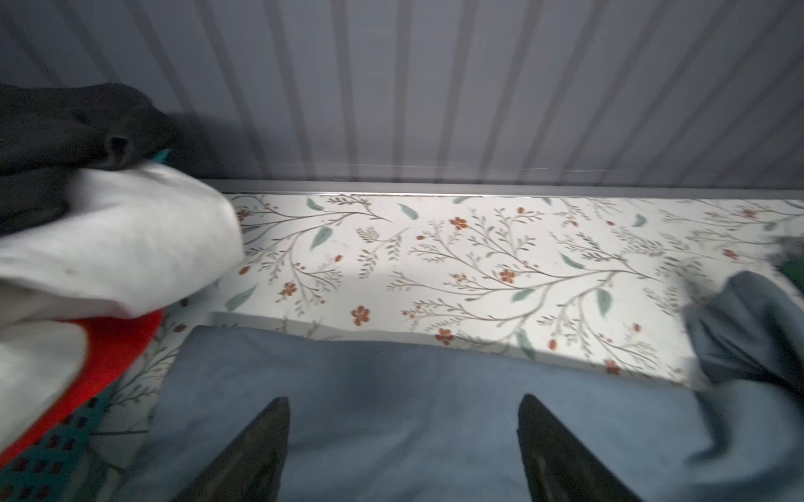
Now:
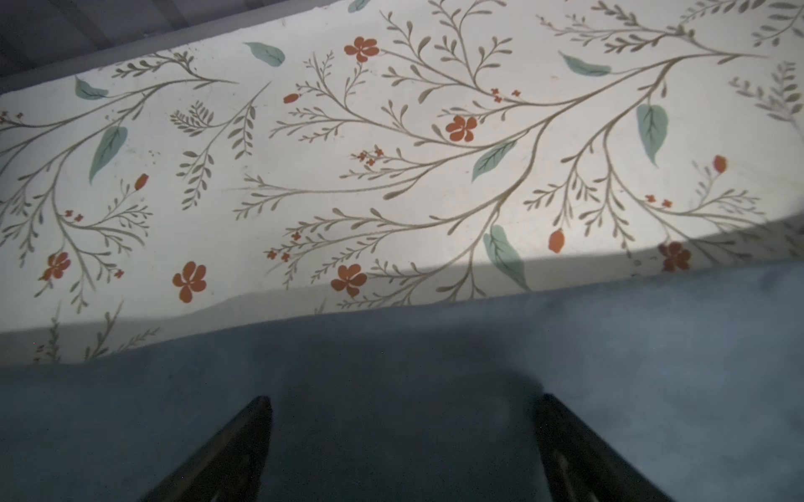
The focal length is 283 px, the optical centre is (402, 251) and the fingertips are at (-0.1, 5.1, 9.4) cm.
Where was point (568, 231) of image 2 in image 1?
[558, 341]
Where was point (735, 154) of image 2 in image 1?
[644, 325]
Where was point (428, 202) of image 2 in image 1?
[488, 308]
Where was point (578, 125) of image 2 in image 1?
[566, 290]
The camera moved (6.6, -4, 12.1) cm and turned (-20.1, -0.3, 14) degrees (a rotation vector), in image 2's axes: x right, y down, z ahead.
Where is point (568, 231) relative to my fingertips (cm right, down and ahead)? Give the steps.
Same point in image 1: (558, 341)
Lens distortion: small, but non-square pixels can throw off triangulation
Depth by eye ≈ 12.5 cm
Right of the camera = (x − centre x) × depth ÷ focal length = (568 − 402) × 12.5 ÷ 283 = 7.3 cm
Down from the camera = (y − centre y) × depth ÷ focal length = (231 − 251) × 12.5 ÷ 283 = -0.9 cm
Offset = (right, down, depth) − fingertips = (7.3, -0.9, 12.5) − (-0.1, 5.1, 9.4) = (7.4, -6.0, 3.1) cm
Between the fingers? no
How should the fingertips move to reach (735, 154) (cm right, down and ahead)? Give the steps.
Same point in image 1: (644, 325)
Lens distortion: small
Corrected for the turn = (644, 325) rotated by (20.1, 0.3, -14) degrees = (647, 164)
Disparity in x = 647 − 735 = -88 px
Pixels from centre = 647 − 402 = 245 px
Depth = (focal length × move right − pixels from centre × move ahead) ÷ disparity = (283 × 6.6 − 245 × 12.1) ÷ (-88) = (1867.8 − 2964.5) ÷ (-88) = -1096.7 ÷ (-88) = 12.5 cm
Right of the camera ≈ 14.8 cm
Down from the camera ≈ -4.0 cm
Offset = (right, down, depth) − fingertips = (14.8, -4.0, 12.5) − (-0.1, 5.1, 9.4) = (14.9, -9.1, 3.1) cm
Between the fingers? no
